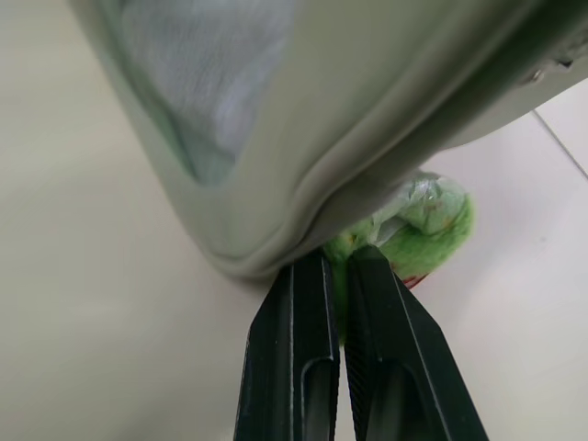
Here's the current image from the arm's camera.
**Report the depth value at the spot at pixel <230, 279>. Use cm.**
approximately 10 centimeters

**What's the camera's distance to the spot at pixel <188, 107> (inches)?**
approximately 4 inches

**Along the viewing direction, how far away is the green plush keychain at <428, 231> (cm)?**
approximately 9 centimeters

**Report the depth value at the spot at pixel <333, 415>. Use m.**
approximately 0.06 meters

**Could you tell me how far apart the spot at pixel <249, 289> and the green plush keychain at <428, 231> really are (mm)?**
approximately 49 millimeters

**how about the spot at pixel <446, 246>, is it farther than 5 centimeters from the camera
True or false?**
true

